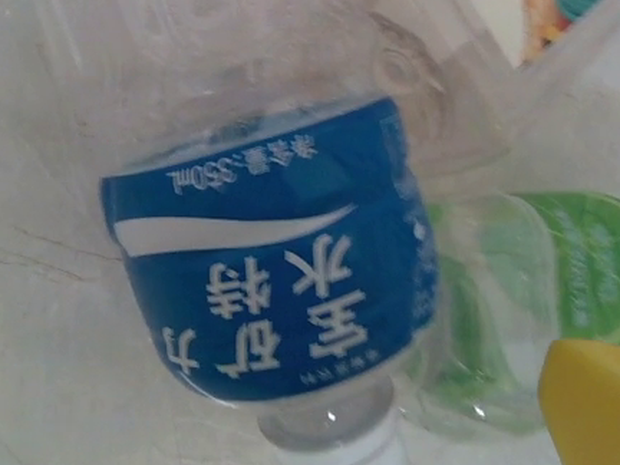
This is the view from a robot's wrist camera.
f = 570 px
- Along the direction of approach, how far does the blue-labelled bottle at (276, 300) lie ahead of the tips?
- 9 millimetres.
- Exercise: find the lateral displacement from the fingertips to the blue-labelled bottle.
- Right: 3 millimetres.
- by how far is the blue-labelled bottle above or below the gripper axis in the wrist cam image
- Up: 8 millimetres.
